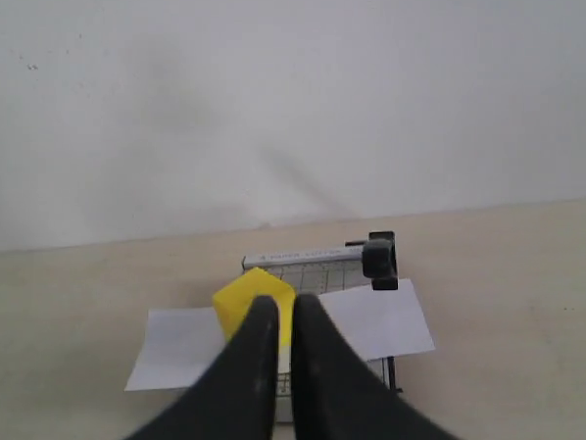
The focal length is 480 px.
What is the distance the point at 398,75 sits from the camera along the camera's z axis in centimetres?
61.3

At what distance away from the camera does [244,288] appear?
499 millimetres

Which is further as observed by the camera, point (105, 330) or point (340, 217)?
point (340, 217)

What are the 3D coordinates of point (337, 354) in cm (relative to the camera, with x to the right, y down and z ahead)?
(0.8, 2.4, 8.9)

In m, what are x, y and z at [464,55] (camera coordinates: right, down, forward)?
(0.210, -0.201, 0.588)

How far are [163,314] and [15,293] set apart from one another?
1.153 ft

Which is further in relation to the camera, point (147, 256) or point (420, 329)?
point (147, 256)

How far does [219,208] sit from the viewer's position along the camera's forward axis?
76.7 centimetres

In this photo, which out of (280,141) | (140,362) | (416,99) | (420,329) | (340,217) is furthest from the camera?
(340,217)

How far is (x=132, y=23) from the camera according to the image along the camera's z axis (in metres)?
0.624

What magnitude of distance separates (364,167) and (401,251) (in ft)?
0.427

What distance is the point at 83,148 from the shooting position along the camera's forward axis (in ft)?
2.432

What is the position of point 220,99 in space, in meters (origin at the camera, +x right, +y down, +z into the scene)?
(-0.100, -0.168, 0.665)

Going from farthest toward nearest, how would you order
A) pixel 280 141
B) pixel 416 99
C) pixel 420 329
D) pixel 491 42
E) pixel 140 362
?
pixel 280 141 > pixel 416 99 > pixel 491 42 > pixel 140 362 > pixel 420 329

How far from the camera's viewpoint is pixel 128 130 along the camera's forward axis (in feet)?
2.339

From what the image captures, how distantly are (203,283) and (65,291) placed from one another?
9.20 inches

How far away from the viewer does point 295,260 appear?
0.619m

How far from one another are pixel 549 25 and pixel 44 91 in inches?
26.53

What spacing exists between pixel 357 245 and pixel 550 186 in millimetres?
275

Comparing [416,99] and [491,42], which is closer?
[491,42]

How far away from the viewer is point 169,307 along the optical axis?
2.169ft

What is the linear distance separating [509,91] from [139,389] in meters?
0.562

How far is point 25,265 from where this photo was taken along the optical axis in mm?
863
